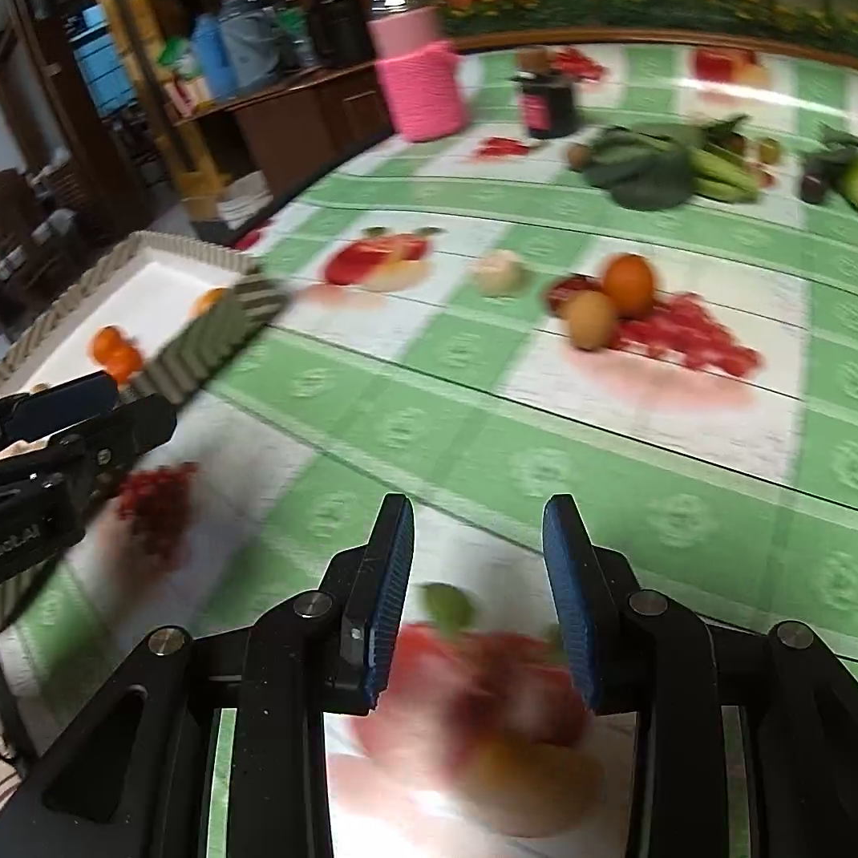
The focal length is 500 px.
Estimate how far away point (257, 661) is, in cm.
6.2
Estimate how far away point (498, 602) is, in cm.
15.8
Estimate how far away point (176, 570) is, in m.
0.188
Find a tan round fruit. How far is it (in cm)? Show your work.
Location: (588, 317)
Edges: (584, 291), (598, 348)
Span in the image = √((598 − 584)² + (348 − 291)²) = 59 px
Real span ≈ 2.7 cm
Distance = focal length × real span / span in the image = 500 × 2.7 / 59 = 22.9 cm
